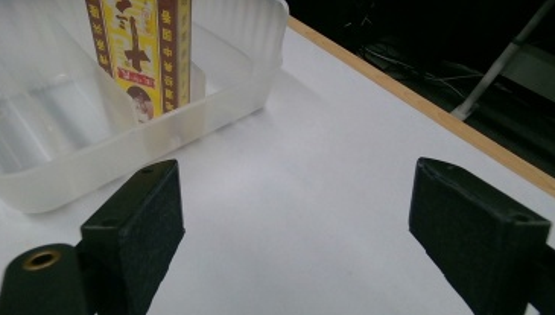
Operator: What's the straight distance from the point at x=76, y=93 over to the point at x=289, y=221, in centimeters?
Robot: Close to 20.8 cm.
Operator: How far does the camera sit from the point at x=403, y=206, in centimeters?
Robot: I'd say 27.2 cm.
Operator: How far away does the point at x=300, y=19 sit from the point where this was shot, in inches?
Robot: 64.6 in, roughly.
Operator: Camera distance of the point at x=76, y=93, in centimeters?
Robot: Roughly 27.3 cm from the viewpoint.
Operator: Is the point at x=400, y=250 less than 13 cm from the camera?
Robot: No.
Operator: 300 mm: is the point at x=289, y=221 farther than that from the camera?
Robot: No.
